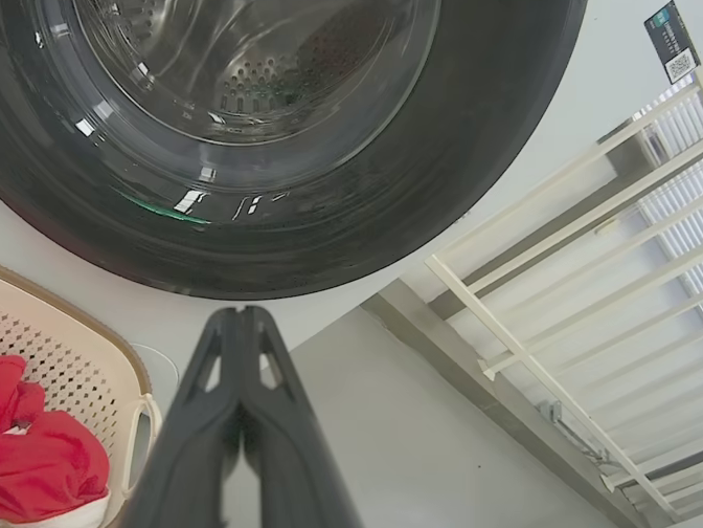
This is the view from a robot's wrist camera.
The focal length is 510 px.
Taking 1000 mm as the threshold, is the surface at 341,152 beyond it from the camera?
No.
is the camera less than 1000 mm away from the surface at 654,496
No.
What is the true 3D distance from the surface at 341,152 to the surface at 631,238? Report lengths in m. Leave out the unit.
1.683
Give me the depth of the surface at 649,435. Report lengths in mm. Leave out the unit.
2423
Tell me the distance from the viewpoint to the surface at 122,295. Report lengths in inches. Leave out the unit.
20.4
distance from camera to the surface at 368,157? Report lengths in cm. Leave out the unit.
44.2
